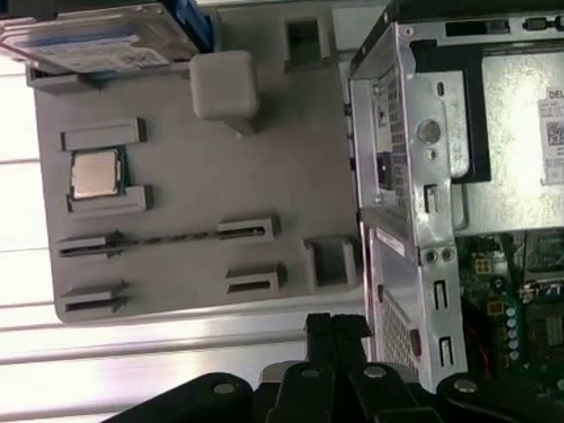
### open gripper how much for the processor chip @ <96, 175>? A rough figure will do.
4 cm.

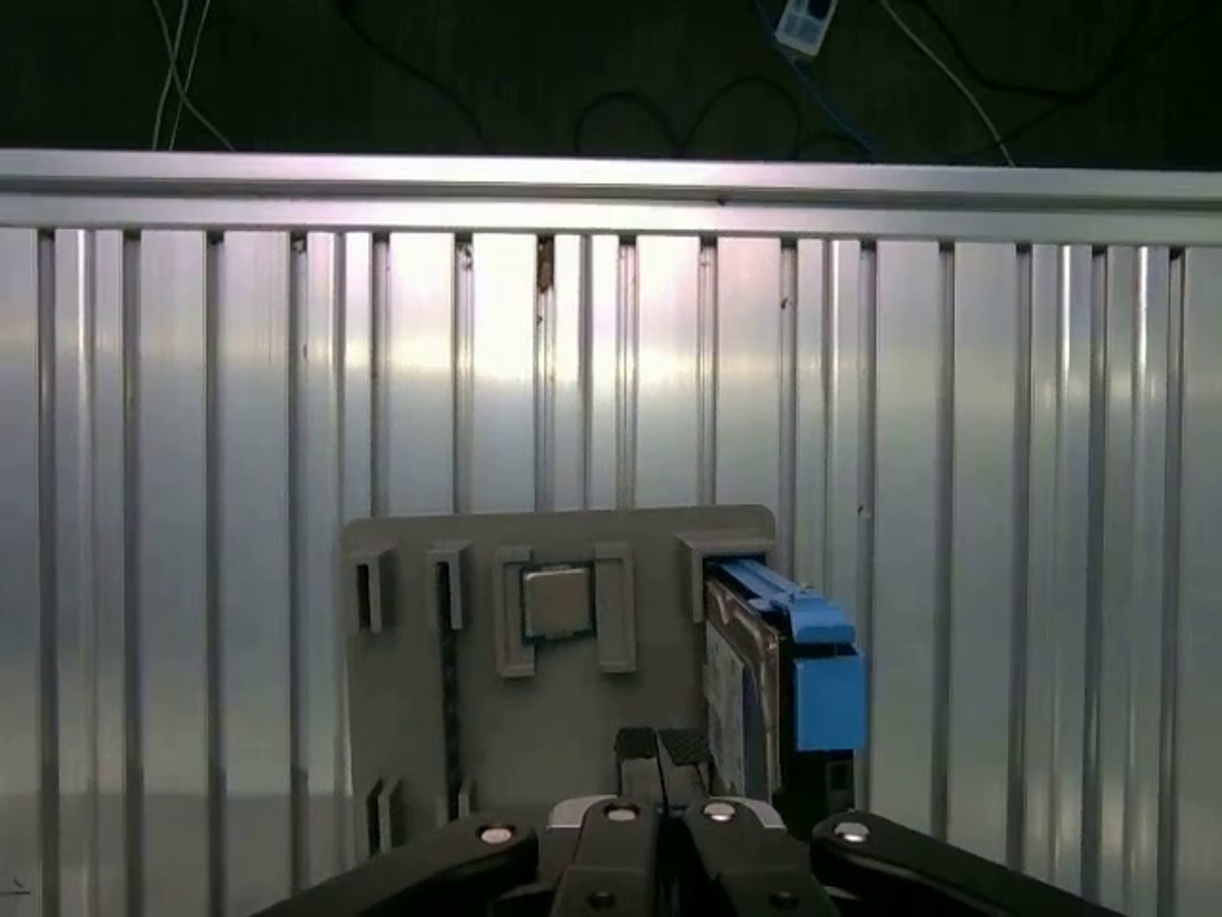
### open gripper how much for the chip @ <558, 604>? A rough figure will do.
3 cm.

